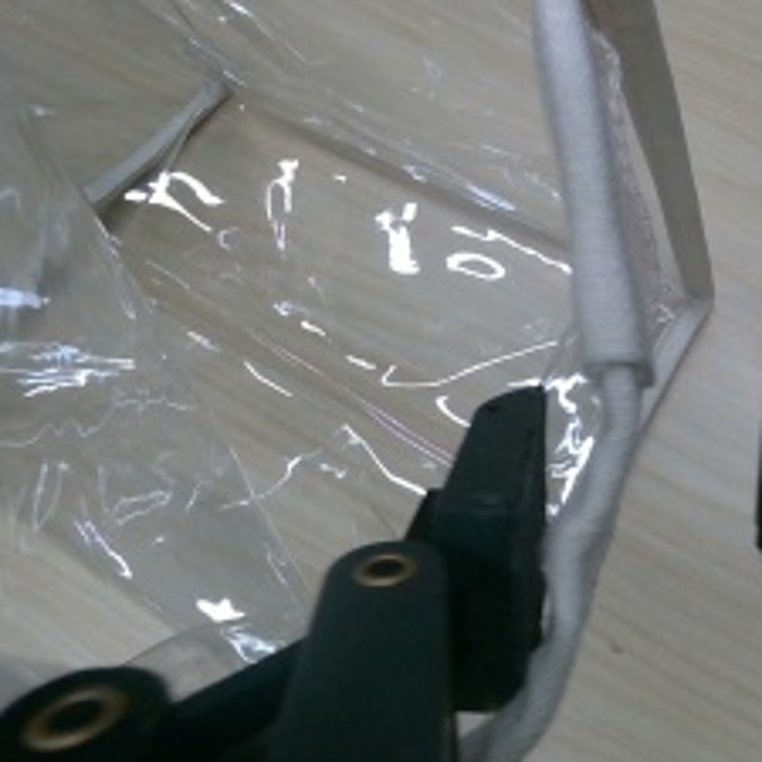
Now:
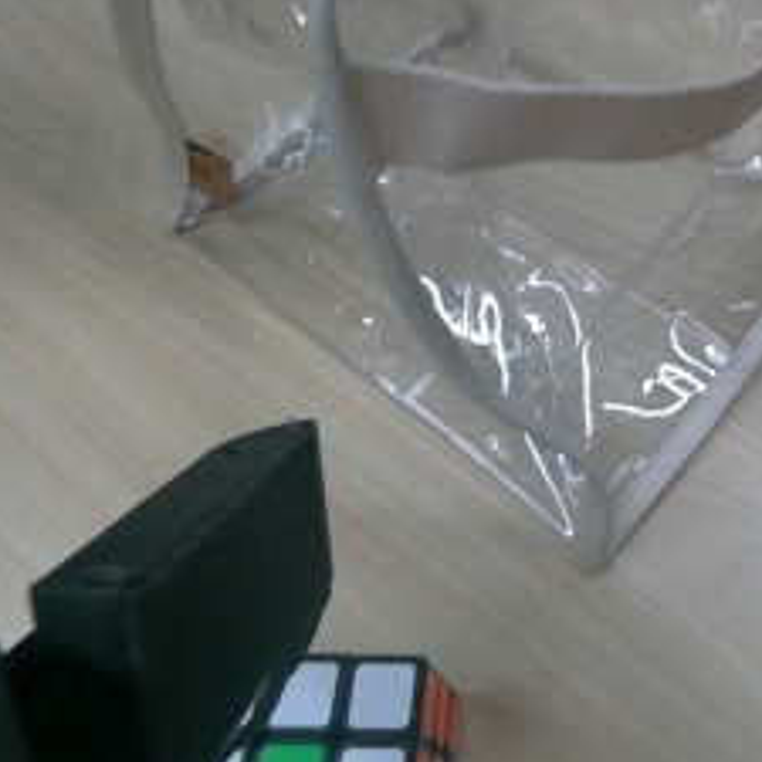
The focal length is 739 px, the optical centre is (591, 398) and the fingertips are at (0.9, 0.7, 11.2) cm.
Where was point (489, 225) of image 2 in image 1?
[256, 357]
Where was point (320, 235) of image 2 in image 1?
[72, 428]
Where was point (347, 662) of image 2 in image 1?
out of view
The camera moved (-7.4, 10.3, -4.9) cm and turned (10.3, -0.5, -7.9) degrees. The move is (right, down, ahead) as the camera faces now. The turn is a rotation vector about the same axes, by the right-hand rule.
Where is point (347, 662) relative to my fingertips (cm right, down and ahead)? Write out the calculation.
Same point in image 1: out of view, so can't triangulate
Estimated depth ~ 17.7 cm
Right of the camera = (x - centre x) * depth / focal length = (347 - 591) * 17.7 / 739 = -5.8 cm
Down from the camera = (y - centre y) * depth / focal length = (662 - 398) * 17.7 / 739 = 6.3 cm
Offset = (right, down, depth) - fingertips = (-5.8, 6.3, 17.7) - (0.9, 0.7, 11.2) = (-6.7, 5.6, 6.5) cm
Between the fingers? no
